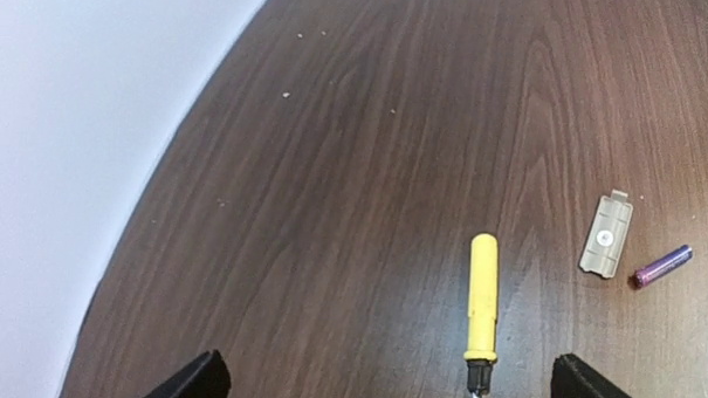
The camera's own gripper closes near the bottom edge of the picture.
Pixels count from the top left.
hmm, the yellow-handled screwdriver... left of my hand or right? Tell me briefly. Right, judging by the image.
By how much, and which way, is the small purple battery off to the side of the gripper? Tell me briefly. Looks like 18.4 centimetres to the right.
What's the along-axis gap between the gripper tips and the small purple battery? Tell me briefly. Estimated 10.0 centimetres.
